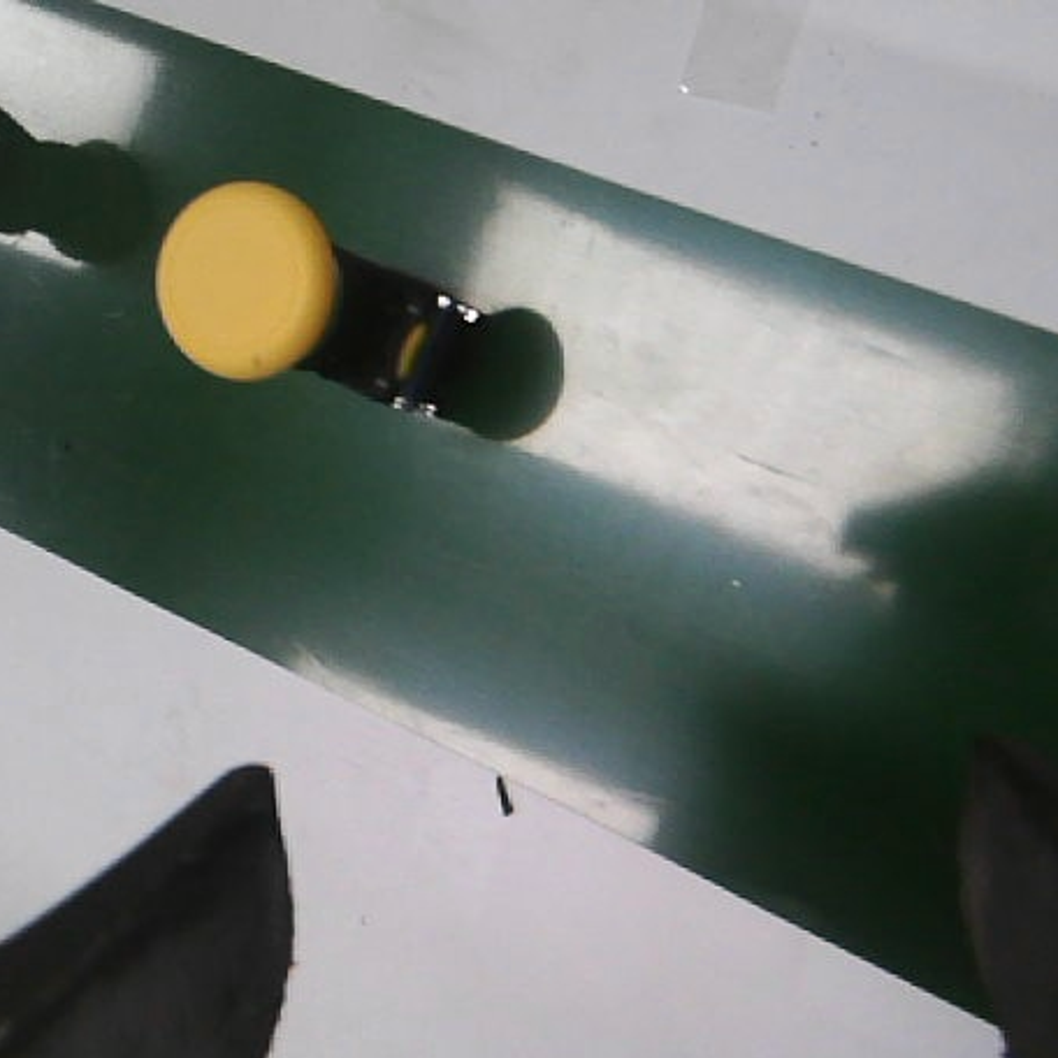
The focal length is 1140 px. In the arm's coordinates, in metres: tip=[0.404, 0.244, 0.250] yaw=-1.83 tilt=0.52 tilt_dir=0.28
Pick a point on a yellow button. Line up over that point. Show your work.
Yellow button: at (247, 272)
Going straight down, the gripper lands at: (829, 715)
Gap right in the image ≈ -0.091 m
Gap up in the image ≈ 0.088 m
Image right, in the arm's axes = (cos(yaw), sin(yaw)) = (cos(-1.83), sin(-1.83)) = (-0.256, -0.967)
Image up, in the arm's axes = (-sin(yaw), cos(yaw)) = (0.967, -0.256)
Move = gap right × image right + gap up × image up = -0.091 × (-0.256, -0.967) + 0.088 × (0.967, -0.256) = (0.108, 0.065) m
New position = tip + move = (0.404, 0.244) + (0.108, 0.065) = (0.512, 0.309) m
Length of the move = √(0.108² + 0.065²) = 0.126 m
Already lined up (within 0.02 m)? 0.126 ≥ 0.02, so no
